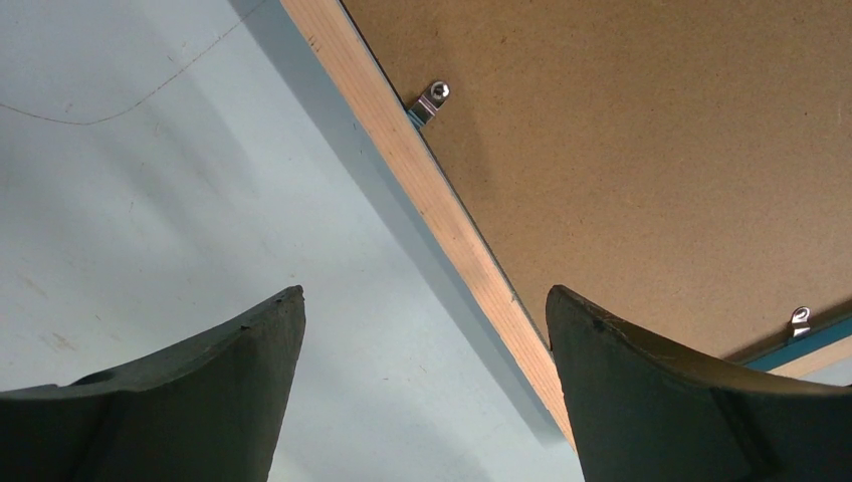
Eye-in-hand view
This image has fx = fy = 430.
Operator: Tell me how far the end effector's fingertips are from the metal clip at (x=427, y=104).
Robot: 0.067 m.
